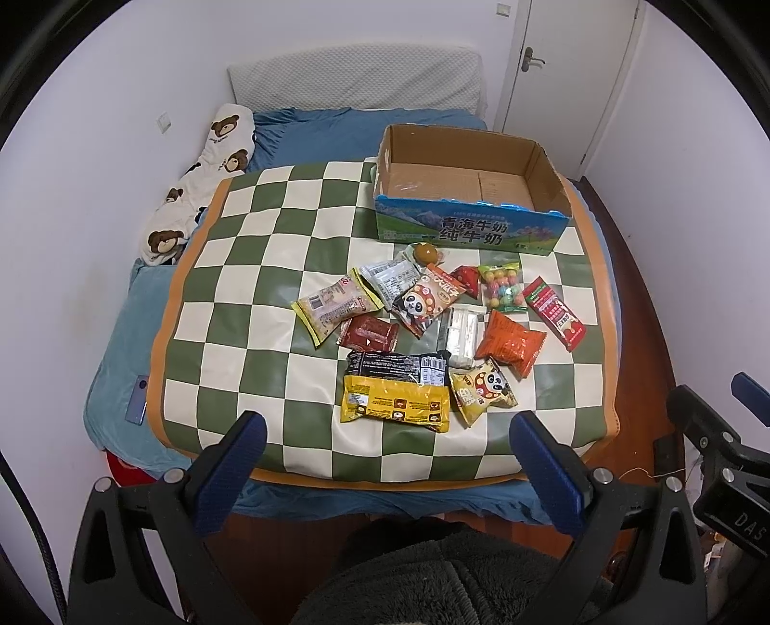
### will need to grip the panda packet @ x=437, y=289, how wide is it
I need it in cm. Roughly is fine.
To grasp the panda packet @ x=437, y=289, the gripper must open about 6 cm.

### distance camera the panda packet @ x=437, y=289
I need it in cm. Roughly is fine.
The camera is separated from the panda packet @ x=437, y=289 by 49 cm.

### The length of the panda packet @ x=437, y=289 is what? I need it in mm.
Judging from the image, the panda packet @ x=437, y=289 is about 117 mm long.

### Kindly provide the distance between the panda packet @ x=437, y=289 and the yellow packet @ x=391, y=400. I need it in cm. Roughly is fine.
The vector from the panda packet @ x=437, y=289 to the yellow packet @ x=391, y=400 has a length of 20 cm.

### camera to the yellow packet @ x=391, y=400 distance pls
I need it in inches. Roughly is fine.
Looking through the camera, the yellow packet @ x=391, y=400 is about 17 in away.

